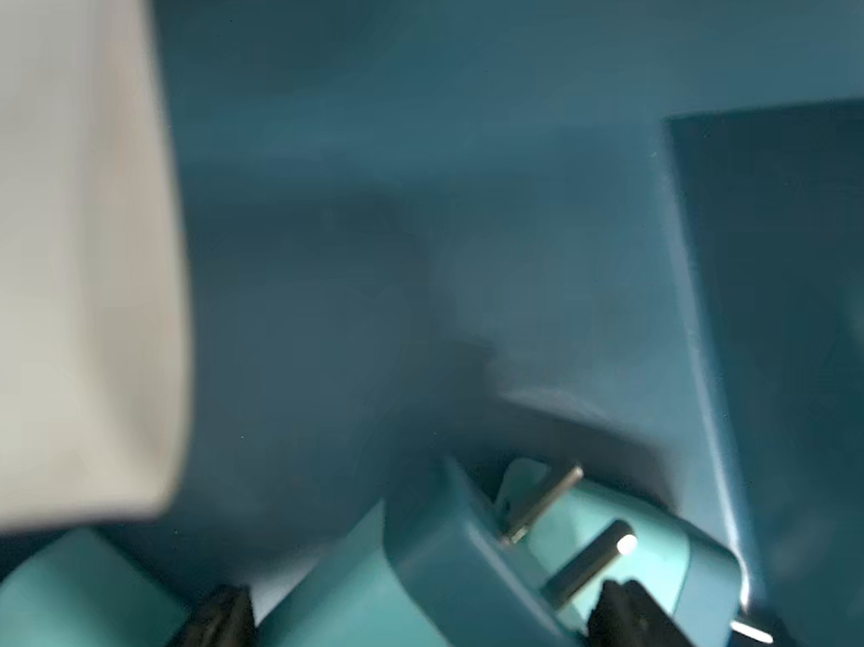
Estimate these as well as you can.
### What's the camera depth reading for the teal plug seen at (408, 633), in cm?
7.5 cm

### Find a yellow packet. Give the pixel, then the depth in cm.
I can't answer that: there isn't a yellow packet in the photo.

